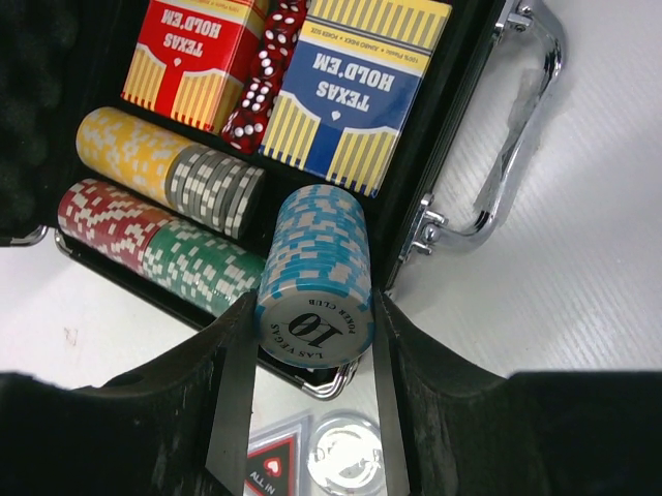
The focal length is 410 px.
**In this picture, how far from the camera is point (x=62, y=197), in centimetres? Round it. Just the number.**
23

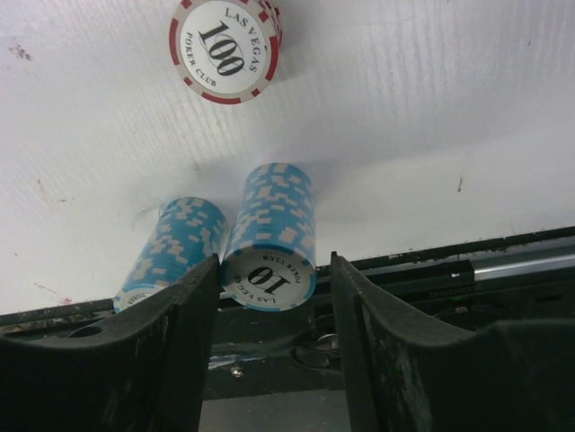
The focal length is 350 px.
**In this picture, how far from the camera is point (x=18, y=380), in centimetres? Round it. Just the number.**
4

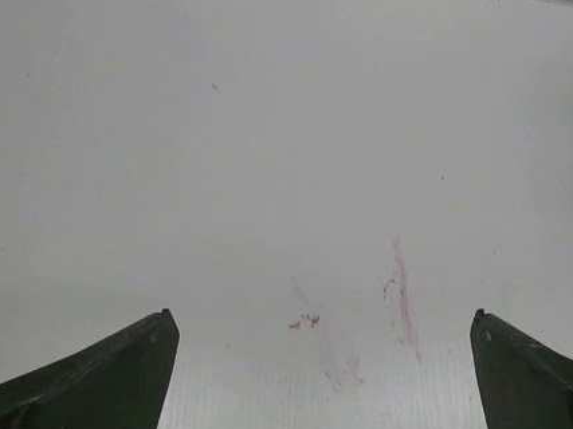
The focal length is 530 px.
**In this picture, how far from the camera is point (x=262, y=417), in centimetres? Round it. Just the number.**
37

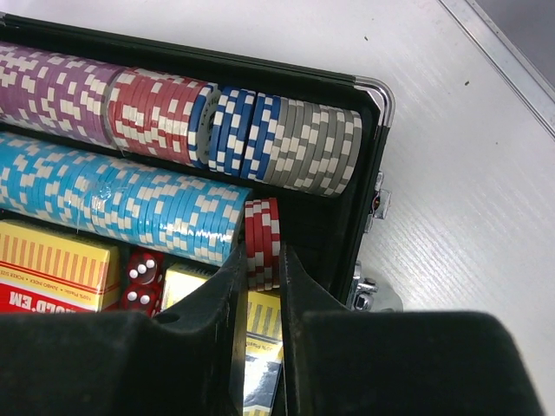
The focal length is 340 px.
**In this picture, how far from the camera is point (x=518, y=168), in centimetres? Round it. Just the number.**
17

